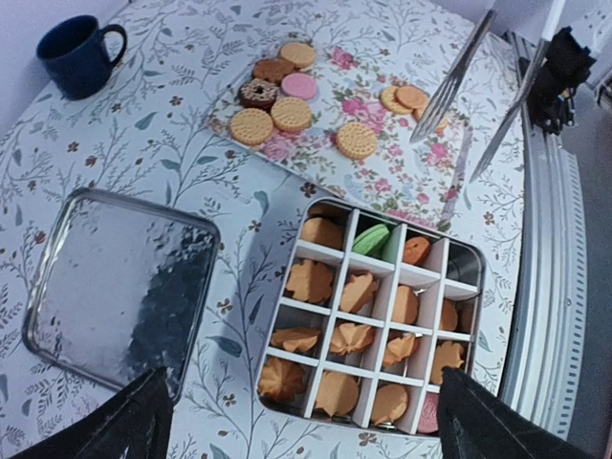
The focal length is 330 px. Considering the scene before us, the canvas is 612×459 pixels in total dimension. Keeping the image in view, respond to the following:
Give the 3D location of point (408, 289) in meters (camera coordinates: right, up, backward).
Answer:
(0.100, -0.061, -0.295)

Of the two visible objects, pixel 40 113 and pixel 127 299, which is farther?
pixel 40 113

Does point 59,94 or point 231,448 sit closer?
point 231,448

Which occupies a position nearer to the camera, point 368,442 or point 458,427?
point 458,427

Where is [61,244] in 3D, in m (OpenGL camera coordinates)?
(-0.256, -0.020, -0.280)

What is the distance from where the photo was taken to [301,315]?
28.6 centimetres

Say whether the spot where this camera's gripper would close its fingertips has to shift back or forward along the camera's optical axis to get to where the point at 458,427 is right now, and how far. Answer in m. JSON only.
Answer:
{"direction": "back", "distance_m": 0.017}

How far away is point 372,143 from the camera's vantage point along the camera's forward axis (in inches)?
13.92

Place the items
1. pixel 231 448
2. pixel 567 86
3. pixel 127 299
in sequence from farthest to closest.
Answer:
1. pixel 567 86
2. pixel 127 299
3. pixel 231 448

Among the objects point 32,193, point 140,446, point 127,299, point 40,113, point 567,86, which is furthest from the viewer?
point 567,86

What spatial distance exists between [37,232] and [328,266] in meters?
0.32

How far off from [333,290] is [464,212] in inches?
7.74

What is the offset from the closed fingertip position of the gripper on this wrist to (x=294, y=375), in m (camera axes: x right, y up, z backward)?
(-0.008, -0.076, -0.164)

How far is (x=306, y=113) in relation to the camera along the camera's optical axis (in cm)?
35.9

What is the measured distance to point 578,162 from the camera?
0.43m

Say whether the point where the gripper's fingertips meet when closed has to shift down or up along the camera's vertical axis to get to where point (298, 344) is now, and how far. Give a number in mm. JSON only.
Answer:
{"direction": "down", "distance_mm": 42}

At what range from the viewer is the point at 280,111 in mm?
356

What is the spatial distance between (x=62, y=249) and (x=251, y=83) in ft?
0.93

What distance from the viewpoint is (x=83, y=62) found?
29.9 centimetres

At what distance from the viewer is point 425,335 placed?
26.0cm

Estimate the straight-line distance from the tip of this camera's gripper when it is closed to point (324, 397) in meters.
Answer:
0.18

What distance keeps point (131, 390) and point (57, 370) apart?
272 millimetres

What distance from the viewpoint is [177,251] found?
0.30 m

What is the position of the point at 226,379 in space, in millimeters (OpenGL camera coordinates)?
(-69, -138, -264)

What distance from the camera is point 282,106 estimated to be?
14.11 inches

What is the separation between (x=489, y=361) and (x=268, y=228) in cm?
28.1

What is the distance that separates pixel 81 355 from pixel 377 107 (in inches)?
17.20
